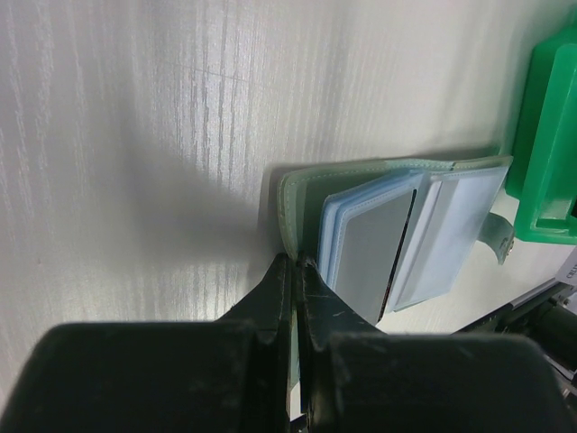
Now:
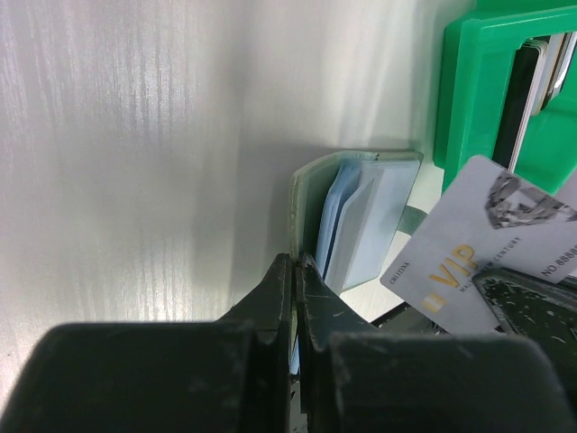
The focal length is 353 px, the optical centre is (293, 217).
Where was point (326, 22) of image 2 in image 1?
[400, 54]
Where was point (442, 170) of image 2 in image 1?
[516, 200]
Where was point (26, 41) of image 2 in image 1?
[97, 103]
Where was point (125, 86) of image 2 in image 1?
[188, 136]
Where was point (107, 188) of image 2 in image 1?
[166, 234]
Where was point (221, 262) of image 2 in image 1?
hidden
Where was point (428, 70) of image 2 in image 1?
[509, 94]
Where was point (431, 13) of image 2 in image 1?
[519, 33]
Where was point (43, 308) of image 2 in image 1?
hidden
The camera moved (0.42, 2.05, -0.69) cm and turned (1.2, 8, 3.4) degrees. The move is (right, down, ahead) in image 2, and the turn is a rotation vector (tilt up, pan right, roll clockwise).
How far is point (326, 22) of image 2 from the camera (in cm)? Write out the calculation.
Match in image 1: (400, 54)
Lens distortion: small
With the camera's turn undone = (400, 54) rotated by (-1.2, -8, -3.4) degrees = (338, 63)
Parallax in y = 63 - 22 = 41 px
Pixels from centre = 63 - 217 = -154 px
Depth = (focal length * move down - pixels from centre * move ahead) / parallax = (353 * 2.05 - (-154) * (-0.69)) / 41 = (723.65 - 106.26) / 41 = 617.39 / 41 = 15.1 cm
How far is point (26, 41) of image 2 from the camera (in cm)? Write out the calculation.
Match in image 1: (97, 103)
Lens distortion: small
With the camera's turn undone = (97, 103) rotated by (-1.2, -8, -3.4) degrees = (21, 115)
Parallax in y = 115 - 41 = 74 px
Pixels from centre = 115 - 217 = -102 px
Depth = (focal length * move down - pixels from centre * move ahead) / parallax = (353 * 2.05 - (-102) * (-0.69)) / 74 = (723.65 - 70.38) / 74 = 653.27 / 74 = 8.8 cm
